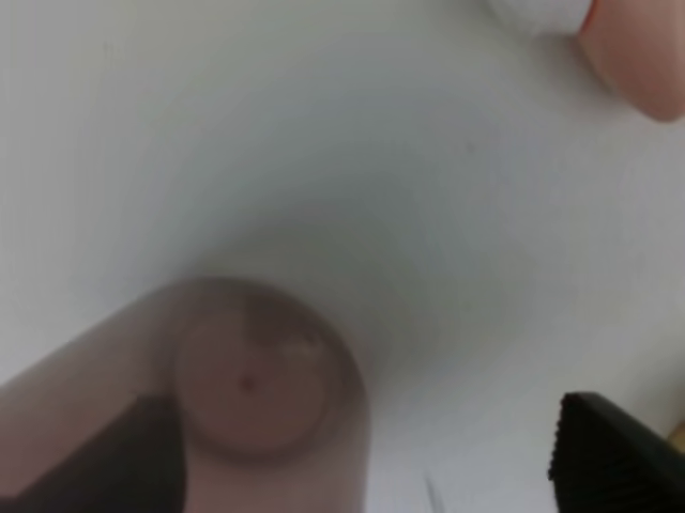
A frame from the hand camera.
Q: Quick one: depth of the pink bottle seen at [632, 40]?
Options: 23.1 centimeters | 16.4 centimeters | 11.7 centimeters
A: 11.7 centimeters
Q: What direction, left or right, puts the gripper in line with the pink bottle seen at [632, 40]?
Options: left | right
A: right
